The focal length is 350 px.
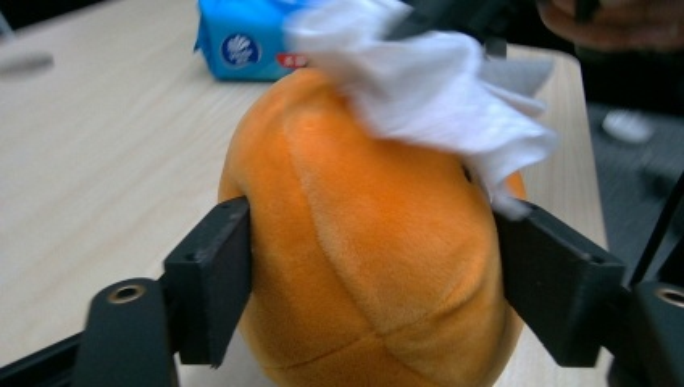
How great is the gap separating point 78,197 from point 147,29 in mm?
283

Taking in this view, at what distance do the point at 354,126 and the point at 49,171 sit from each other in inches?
10.20

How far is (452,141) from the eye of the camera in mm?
82

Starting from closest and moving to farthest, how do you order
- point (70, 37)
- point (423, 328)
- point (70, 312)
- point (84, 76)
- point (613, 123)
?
point (423, 328)
point (70, 312)
point (84, 76)
point (70, 37)
point (613, 123)

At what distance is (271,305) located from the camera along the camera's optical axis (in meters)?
0.081

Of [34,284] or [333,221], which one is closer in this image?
[333,221]

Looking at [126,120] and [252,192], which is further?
[126,120]

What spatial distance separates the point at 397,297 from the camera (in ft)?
0.233

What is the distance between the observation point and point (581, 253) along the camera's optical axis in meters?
0.065

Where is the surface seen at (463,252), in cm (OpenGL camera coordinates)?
(2.5, -1.2, -7.3)

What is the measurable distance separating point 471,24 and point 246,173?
0.067 m

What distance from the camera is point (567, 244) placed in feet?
0.223

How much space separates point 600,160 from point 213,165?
4.702 feet

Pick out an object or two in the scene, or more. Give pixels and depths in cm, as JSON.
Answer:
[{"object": "pack", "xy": [241, 41], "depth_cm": 29.4}, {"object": "toy", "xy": [363, 242], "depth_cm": 7.3}, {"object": "tissue", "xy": [428, 87], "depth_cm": 8.3}]

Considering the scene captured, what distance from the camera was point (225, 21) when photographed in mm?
286

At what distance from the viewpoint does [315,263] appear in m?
0.076

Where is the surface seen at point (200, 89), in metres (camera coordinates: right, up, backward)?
(-0.128, 0.095, -0.317)

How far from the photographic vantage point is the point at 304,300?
7.6 cm
